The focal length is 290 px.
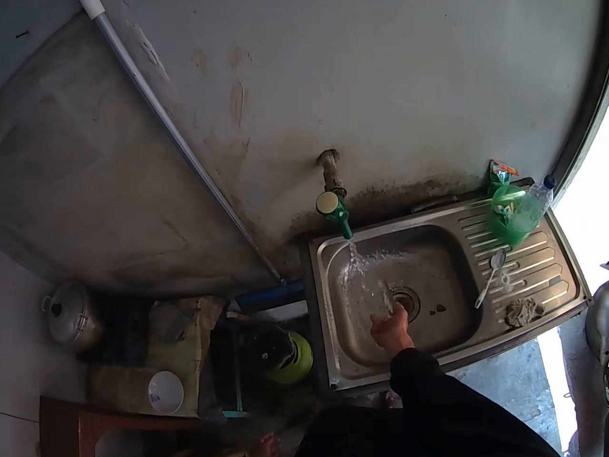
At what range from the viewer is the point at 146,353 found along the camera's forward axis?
0.952 metres

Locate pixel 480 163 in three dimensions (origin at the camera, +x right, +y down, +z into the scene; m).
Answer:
(0.482, -0.178, 0.685)

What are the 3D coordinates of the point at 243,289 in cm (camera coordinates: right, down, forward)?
(-22.1, 22.0, 102.6)

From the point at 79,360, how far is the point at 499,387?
1.846 metres

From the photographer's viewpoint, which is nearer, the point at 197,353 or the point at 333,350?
the point at 333,350

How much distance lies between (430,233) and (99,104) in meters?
0.884

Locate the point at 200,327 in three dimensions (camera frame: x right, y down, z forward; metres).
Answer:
(-0.390, 0.371, 1.007)

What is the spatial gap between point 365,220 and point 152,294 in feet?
2.664

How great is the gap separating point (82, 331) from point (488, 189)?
1407mm

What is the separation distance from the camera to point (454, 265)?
755 mm

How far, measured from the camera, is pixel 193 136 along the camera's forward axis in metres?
0.497

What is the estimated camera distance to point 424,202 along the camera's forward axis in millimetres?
757

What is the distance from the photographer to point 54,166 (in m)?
0.475

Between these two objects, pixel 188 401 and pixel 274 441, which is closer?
pixel 274 441

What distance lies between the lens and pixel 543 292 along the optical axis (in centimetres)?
55.2

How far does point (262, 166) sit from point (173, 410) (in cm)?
85.1

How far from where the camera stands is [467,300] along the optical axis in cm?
69.2

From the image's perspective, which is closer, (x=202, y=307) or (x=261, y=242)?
(x=261, y=242)

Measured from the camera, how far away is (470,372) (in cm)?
110.2

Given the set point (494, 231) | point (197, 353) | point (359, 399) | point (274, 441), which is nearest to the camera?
point (274, 441)

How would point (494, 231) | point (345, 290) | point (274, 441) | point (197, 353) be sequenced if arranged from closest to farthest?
point (274, 441)
point (494, 231)
point (345, 290)
point (197, 353)

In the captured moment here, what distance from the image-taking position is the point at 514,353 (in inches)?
41.75

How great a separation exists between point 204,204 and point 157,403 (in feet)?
2.395
